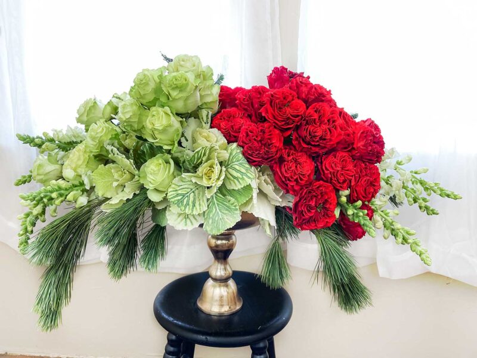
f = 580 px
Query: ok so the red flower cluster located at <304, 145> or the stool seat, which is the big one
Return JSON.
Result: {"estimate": "red flower cluster"}
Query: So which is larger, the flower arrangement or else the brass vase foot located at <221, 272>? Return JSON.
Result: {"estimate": "flower arrangement"}
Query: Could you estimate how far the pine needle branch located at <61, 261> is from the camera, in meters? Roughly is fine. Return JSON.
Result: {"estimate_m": 1.2}
